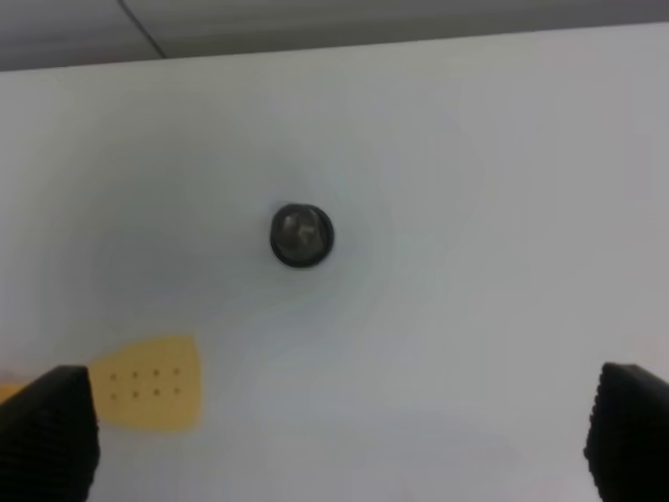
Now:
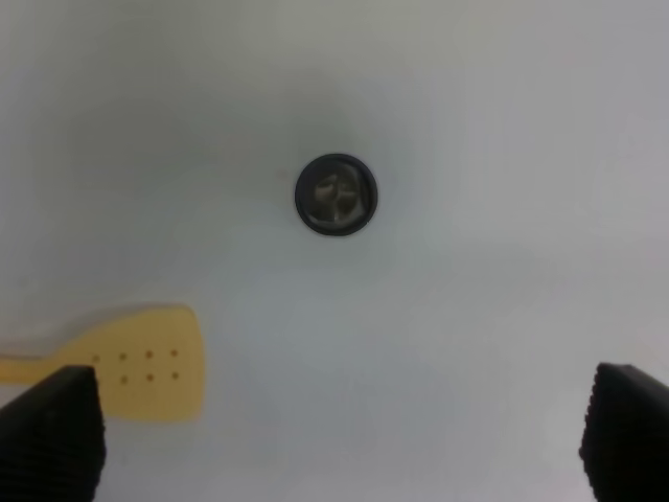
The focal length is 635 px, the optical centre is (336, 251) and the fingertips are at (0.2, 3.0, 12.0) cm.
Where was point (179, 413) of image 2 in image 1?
[180, 422]
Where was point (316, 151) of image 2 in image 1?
[282, 199]
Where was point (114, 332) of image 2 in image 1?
[127, 355]
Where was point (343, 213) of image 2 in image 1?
[308, 243]
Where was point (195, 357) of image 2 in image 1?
[194, 375]
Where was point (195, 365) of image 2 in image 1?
[194, 382]
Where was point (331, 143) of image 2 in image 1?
[292, 193]
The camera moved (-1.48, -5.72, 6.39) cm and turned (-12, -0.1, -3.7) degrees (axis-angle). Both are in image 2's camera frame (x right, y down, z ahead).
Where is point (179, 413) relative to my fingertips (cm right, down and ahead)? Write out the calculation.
Match in image 1: (180, 422)
Lens distortion: small
With the camera's turn undone = (180, 422) rotated by (12, 0.1, 3.7) degrees = (180, 275)
Parallax in y = 275 - 413 = -138 px
Pixels from centre = 275 - 251 = 24 px
Depth = (focal length * move down - pixels from centre * move ahead) / parallax = (635 * (-5.72) - 24 * 6.39) / (-138) = (-3632.2 - 153.36) / (-138) = -3785.56 / (-138) = 27.4 cm
Right of the camera = (x - centre x) * depth / focal length = (179 - 336) * 27.4 / 635 = -6.8 cm
Down from the camera = (y - centre y) * depth / focal length = (413 - 251) * 27.4 / 635 = 7.0 cm
From the fingertips = (right, down, depth) - fingertips = (-6.8, 7.0, 27.4) - (0.2, 3.0, 12.0) = (-7.0, 4.0, 15.4) cm
Would closing now pinch that exact spot? no
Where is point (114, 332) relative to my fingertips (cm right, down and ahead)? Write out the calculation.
Match in image 1: (127, 355)
Lens distortion: small
With the camera's turn undone = (127, 355) rotated by (12, 0.1, 3.7) degrees = (128, 208)
Parallax in y = 208 - 332 = -124 px
Pixels from centre = 208 - 251 = -43 px
Depth = (focal length * move down - pixels from centre * move ahead) / parallax = (635 * (-5.72) - (-43) * 6.39) / (-124) = (-3632.2 - (-274.77)) / (-124) = -3357.43 / (-124) = 27.1 cm
Right of the camera = (x - centre x) * depth / focal length = (114 - 336) * 27.1 / 635 = -9.5 cm
Down from the camera = (y - centre y) * depth / focal length = (332 - 251) * 27.1 / 635 = 3.5 cm
From the fingertips = (right, down, depth) - fingertips = (-9.5, 3.5, 27.1) - (0.2, 3.0, 12.0) = (-9.7, 0.5, 15.1) cm
Would closing now pinch that exact spot? no
